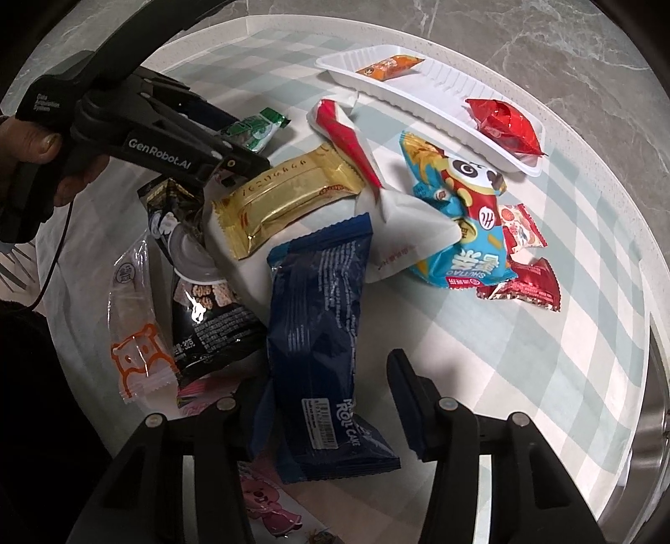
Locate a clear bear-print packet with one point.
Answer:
(134, 335)

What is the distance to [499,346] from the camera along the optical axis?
0.444ft

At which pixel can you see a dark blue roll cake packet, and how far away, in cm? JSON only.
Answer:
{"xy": [318, 335], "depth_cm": 9.1}

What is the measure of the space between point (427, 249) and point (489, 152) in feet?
0.528

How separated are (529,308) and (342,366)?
0.485 feet

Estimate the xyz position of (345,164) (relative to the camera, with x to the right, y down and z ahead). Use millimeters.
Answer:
(6, -79, 149)

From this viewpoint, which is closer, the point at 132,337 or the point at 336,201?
the point at 132,337

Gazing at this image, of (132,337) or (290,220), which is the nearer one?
(132,337)

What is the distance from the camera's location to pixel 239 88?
22.6 centimetres

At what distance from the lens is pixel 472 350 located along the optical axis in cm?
13.4

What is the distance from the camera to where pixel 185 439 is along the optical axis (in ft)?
0.197

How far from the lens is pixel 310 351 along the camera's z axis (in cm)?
9.1

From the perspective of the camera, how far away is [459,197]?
0.375 ft

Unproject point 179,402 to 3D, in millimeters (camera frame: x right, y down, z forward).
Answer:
(-75, 54, 98)

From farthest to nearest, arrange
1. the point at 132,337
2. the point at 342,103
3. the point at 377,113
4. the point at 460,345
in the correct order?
the point at 377,113 > the point at 342,103 > the point at 460,345 > the point at 132,337

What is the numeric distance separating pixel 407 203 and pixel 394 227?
1.4 centimetres

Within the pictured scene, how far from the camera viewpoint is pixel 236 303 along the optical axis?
0.371ft

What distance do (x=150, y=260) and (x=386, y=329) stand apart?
0.158 metres

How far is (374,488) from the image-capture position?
0.104 m
